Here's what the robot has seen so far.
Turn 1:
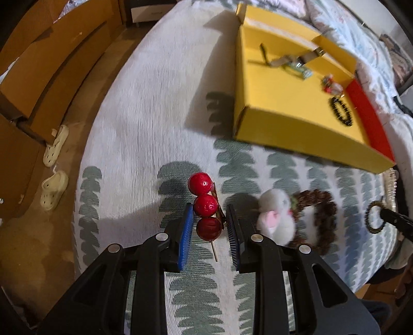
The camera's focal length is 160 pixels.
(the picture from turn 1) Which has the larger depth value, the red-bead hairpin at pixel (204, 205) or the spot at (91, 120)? The spot at (91, 120).
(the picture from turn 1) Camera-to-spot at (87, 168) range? About 16.9cm.
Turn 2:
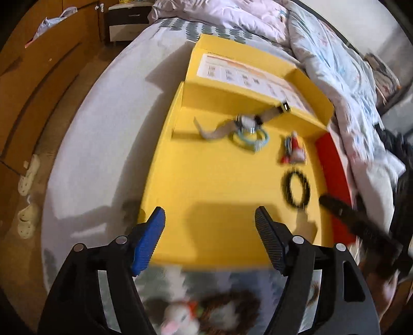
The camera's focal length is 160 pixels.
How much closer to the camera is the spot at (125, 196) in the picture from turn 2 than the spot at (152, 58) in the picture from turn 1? 4.0cm.
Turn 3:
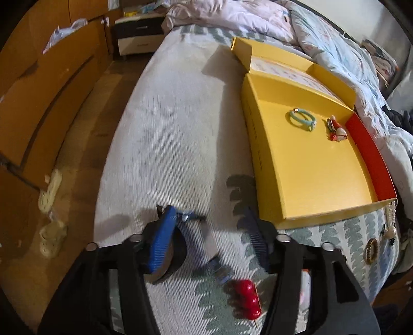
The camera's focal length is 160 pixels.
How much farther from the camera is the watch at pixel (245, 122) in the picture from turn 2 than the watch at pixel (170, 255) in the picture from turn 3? 11.1cm.
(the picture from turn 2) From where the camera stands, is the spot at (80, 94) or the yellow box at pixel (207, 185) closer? The yellow box at pixel (207, 185).
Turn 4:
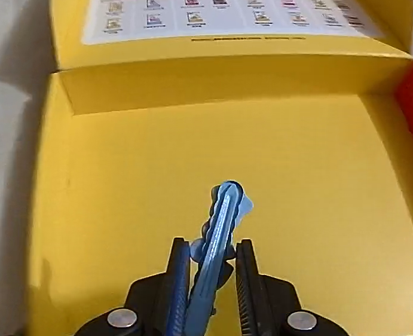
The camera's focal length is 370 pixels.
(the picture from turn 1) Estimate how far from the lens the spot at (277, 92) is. About 20.9cm.
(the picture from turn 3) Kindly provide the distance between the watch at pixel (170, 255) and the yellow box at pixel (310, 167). About 22.7cm.
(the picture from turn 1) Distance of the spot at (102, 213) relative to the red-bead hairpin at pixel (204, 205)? About 11.9cm.
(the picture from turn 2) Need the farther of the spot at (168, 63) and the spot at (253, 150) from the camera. The spot at (168, 63).
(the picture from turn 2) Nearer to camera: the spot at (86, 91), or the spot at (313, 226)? The spot at (313, 226).
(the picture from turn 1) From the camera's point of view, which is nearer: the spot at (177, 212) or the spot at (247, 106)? The spot at (247, 106).
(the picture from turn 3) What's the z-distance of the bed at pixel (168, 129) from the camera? About 21.9cm.
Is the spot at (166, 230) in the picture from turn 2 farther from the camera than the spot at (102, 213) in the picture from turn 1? Yep.
